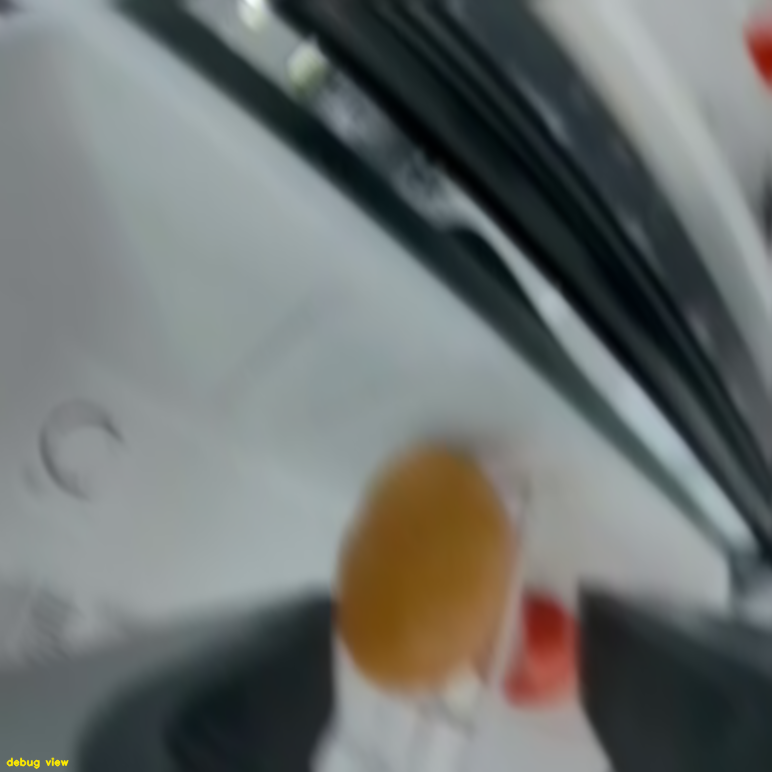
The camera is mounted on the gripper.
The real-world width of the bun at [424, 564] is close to 6.2 cm.
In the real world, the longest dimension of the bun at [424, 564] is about 9.0 cm.
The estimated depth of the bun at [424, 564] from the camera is 13.8 cm.
